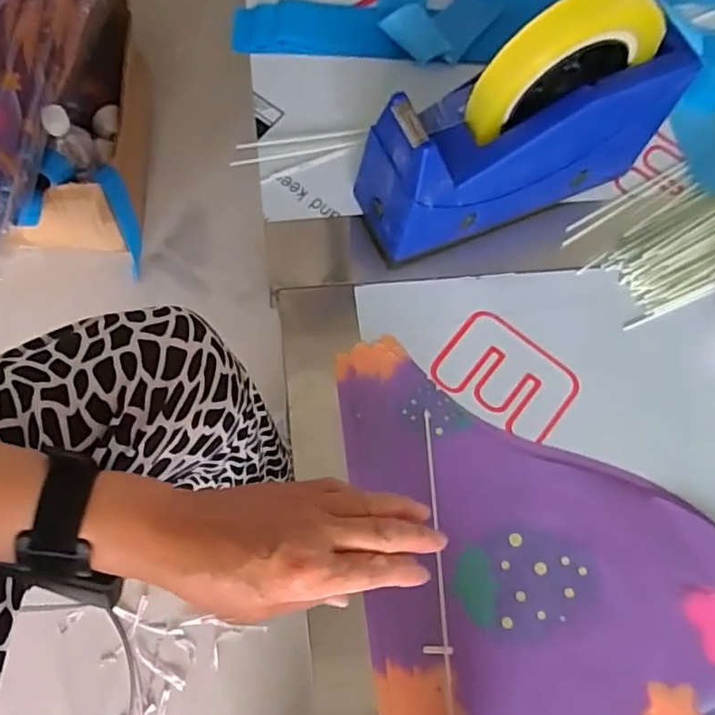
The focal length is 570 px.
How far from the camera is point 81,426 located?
33.6 centimetres

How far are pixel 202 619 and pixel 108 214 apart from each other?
0.59m

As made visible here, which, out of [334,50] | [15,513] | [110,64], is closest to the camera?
[15,513]

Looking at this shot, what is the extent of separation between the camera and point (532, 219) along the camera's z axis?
479mm

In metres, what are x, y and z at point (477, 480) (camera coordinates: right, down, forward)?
(0.079, 0.086, 0.387)

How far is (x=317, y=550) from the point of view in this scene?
0.911 feet

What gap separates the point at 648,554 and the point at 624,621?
47mm

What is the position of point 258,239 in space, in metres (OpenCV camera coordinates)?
(-0.166, -0.184, 0.963)

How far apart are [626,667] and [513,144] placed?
33.6 cm

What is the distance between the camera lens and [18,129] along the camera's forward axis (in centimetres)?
70.1

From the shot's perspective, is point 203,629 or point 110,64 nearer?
point 203,629

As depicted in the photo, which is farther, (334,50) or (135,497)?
(334,50)

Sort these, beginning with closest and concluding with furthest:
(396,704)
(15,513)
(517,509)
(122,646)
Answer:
(15,513)
(396,704)
(517,509)
(122,646)

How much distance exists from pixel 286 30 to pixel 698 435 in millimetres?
450

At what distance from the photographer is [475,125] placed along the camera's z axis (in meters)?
0.40

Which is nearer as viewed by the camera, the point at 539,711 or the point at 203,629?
the point at 539,711

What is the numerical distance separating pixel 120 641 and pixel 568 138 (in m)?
0.75

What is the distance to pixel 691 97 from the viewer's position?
0.55 metres

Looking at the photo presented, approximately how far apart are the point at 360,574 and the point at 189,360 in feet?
0.60

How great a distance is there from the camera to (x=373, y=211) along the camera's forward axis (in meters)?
0.44

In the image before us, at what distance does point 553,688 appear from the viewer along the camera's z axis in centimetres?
33.7

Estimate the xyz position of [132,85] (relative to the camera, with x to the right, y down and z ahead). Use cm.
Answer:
(-36.4, -42.1, 95.7)

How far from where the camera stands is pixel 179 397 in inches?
14.49
